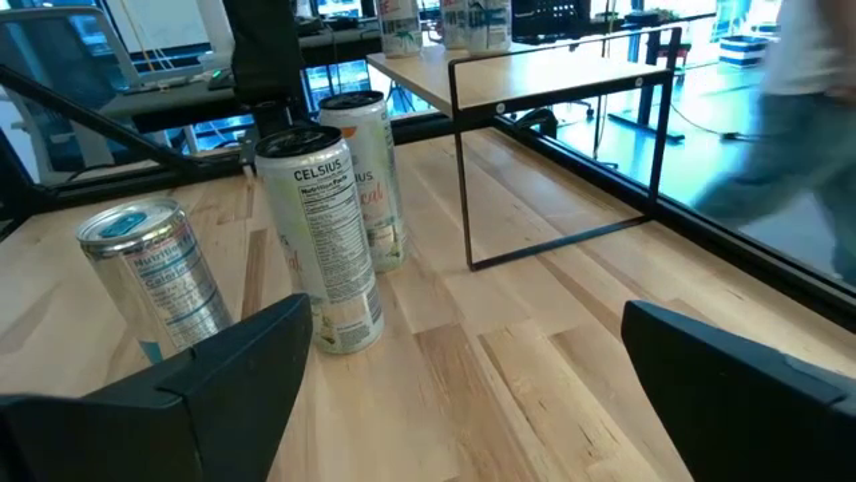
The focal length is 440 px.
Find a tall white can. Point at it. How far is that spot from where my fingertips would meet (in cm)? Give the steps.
Where the fingertips would meet: pixel (478, 317), depth ≈ 10.9 cm
Tall white can: pixel (408, 38), depth ≈ 58.7 cm
Forward = object depth - fingertip depth = 58.7 - 10.9 = 47.8 cm
Right of the fingertips ≈ -4.8 cm
Down from the fingertips ≈ -29.6 cm
Distance = √(forward² + right² + down²) = √(47.8² + (-4.8)² + (-29.6)²) = 56.4 cm
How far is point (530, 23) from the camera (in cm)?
223.0
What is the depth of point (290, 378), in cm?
9.0
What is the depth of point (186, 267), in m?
0.245
